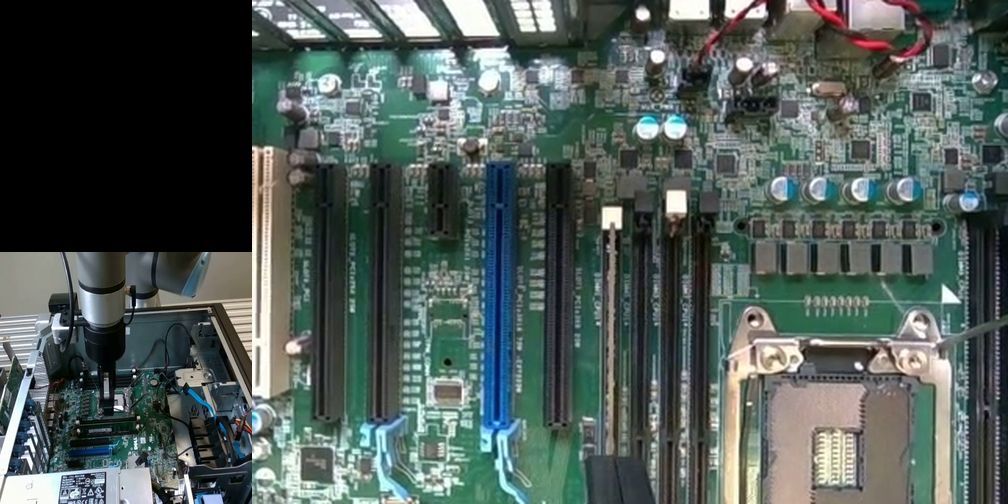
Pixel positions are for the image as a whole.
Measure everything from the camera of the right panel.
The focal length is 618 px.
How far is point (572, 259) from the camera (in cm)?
21.3
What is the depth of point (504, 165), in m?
0.209
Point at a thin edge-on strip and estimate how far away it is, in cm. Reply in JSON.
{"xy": [611, 317], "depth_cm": 21.2}
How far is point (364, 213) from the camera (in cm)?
22.2
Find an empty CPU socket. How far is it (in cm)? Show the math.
Position in the image: (834, 449)
Edge pixels: (724, 436), (952, 439)
Apparent span = sqrt((952 - 724)^2 + (439 - 436)^2) = 228 px
True span: about 7.7 cm
Distance from the camera = focal length * true span / apparent span = 618 * 7.7 / 228 = 20.9 cm
